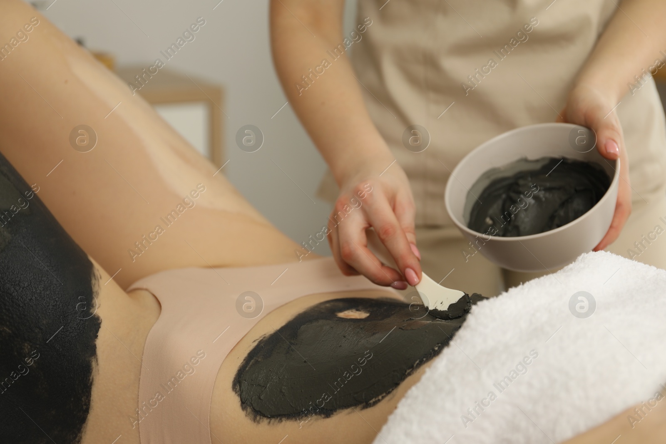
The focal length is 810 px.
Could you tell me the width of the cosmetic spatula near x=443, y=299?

~2.3 centimeters.

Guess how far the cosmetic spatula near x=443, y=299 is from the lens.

~64.4 centimeters.

